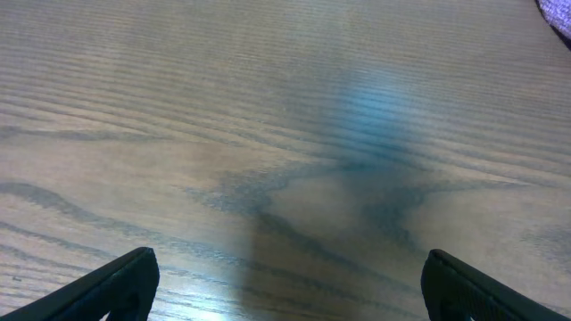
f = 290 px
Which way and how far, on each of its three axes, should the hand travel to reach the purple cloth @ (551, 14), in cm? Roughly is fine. For the tool tip to get to the purple cloth, move it 22 cm to the right, 8 cm up and 20 cm forward.
